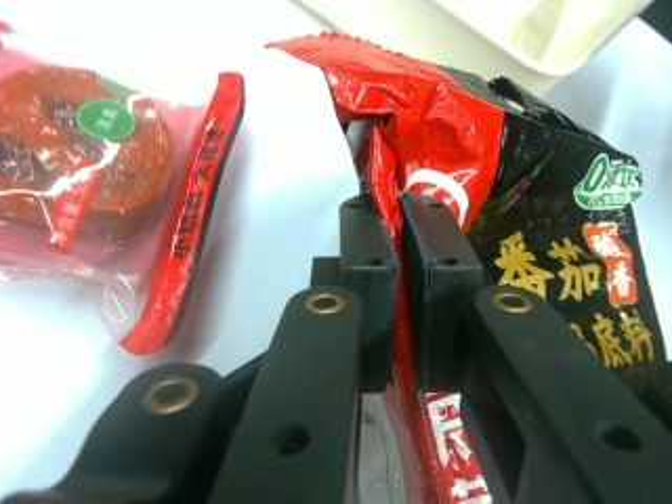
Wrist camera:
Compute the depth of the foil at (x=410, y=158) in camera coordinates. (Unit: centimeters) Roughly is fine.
11 centimeters.

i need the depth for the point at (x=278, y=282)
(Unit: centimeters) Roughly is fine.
Its depth is about 17 centimeters.

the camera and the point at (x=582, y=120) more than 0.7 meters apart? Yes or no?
no

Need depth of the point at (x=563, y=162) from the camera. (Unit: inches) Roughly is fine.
4 inches, roughly.

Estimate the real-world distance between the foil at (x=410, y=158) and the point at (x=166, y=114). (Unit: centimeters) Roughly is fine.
approx 10 centimeters

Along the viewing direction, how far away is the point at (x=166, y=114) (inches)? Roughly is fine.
Somewhere near 7 inches.

